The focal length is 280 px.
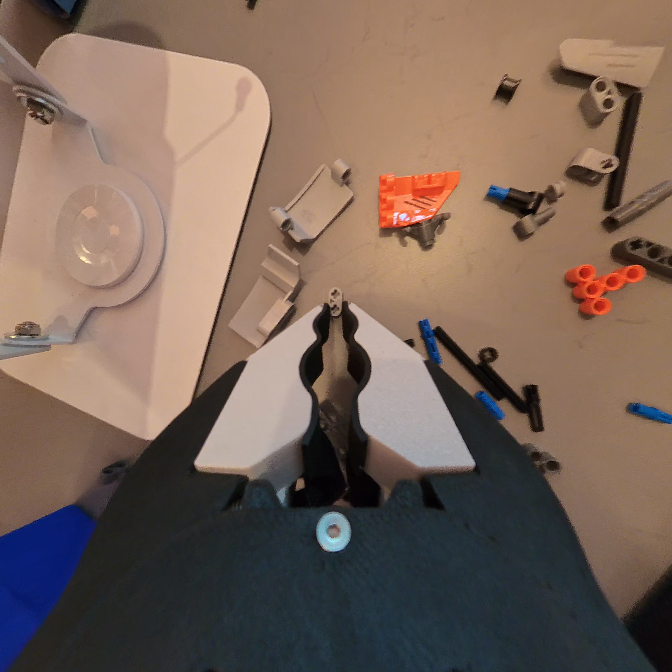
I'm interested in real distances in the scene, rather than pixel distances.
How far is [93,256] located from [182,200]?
65 millimetres

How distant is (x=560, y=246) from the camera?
0.13 m

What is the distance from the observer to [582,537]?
0.14 m

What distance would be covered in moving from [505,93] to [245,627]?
20.1 cm

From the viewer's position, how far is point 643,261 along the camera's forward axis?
0.12 meters

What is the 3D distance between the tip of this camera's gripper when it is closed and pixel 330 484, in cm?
9.6

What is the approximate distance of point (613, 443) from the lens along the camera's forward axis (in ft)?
0.43

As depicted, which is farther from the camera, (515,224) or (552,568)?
(515,224)

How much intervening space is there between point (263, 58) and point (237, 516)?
21.4 cm

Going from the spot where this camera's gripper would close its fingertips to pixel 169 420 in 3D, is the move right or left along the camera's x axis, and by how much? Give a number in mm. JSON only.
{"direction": "left", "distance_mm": 104}

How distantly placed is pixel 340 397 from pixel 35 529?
0.20 m

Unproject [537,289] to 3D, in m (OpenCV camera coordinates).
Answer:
(0.097, -0.023, 0.136)

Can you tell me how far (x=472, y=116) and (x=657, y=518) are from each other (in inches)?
8.20

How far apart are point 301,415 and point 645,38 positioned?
21.2 cm

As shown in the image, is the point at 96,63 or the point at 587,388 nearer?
the point at 587,388

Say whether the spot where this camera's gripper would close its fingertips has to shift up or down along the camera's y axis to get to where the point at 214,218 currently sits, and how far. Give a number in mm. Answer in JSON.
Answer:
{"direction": "up", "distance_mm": 52}

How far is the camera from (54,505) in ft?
0.66

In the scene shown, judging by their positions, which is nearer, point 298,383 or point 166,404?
point 298,383

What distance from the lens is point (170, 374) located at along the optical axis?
0.17 metres

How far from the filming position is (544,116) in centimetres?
13.1

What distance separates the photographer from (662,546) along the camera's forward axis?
13.0cm

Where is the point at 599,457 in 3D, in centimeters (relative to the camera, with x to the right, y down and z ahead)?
(12.5, 5.8, 13.4)

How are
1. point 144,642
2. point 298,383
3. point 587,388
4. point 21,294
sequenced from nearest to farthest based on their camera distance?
point 144,642 < point 298,383 < point 587,388 < point 21,294

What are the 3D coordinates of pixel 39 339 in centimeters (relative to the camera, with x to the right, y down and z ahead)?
(-17.8, 0.2, 16.9)

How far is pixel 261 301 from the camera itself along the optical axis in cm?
16.2

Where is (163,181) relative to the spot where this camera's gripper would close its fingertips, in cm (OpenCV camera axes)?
(-10.3, -7.7, 1.7)

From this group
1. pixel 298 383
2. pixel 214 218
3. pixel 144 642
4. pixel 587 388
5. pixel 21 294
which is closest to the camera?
pixel 144 642
